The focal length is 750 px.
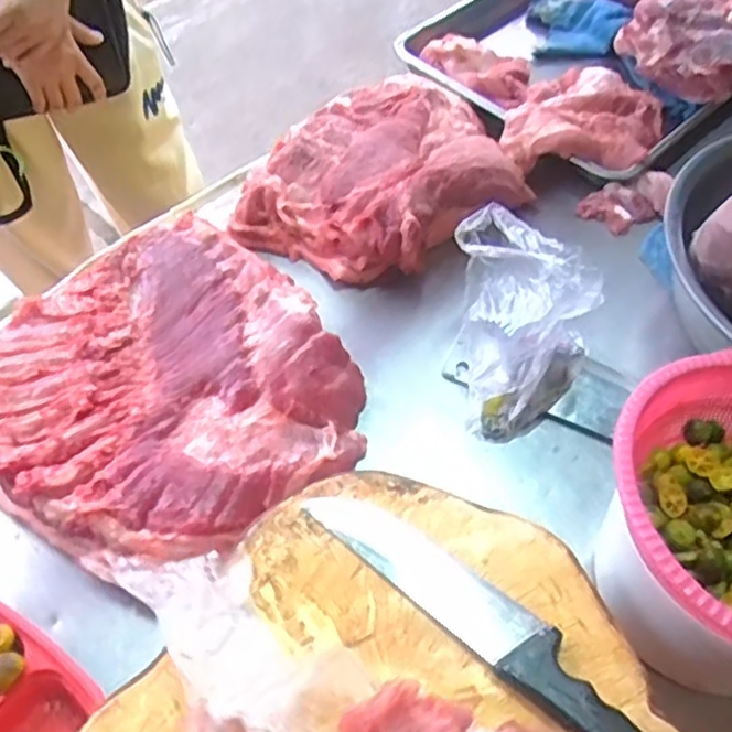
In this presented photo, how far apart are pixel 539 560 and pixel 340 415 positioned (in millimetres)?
237

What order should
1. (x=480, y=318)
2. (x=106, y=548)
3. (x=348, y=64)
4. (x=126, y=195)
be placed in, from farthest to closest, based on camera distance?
(x=348, y=64) > (x=126, y=195) > (x=480, y=318) > (x=106, y=548)

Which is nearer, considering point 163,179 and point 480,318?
point 480,318

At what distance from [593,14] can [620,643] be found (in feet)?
3.055

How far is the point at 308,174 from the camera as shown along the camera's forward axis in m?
0.852

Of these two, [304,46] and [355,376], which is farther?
[304,46]

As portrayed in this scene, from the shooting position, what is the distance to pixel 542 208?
915mm

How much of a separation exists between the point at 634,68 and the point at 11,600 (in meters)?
1.010

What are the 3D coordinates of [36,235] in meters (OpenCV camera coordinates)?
(-0.570, -0.226, 1.300)

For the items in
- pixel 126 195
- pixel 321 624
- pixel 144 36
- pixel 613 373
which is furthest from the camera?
pixel 126 195

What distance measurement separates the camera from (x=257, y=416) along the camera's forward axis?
0.689 meters

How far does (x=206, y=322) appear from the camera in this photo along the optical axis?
736mm

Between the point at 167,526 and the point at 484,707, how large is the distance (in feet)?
0.934

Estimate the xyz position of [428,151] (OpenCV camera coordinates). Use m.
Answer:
(0.072, -0.249, 0.871)

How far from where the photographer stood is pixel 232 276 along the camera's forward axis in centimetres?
77.2

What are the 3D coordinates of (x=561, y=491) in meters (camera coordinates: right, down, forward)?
(0.190, 0.121, 0.728)

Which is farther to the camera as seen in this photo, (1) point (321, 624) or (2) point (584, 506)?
(2) point (584, 506)

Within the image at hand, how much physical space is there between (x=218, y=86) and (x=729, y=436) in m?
2.181

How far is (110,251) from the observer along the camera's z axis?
2.560ft

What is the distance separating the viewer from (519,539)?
22.57 inches

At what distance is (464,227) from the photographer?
0.718 m

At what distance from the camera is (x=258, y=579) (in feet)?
1.789

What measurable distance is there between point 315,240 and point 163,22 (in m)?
2.166
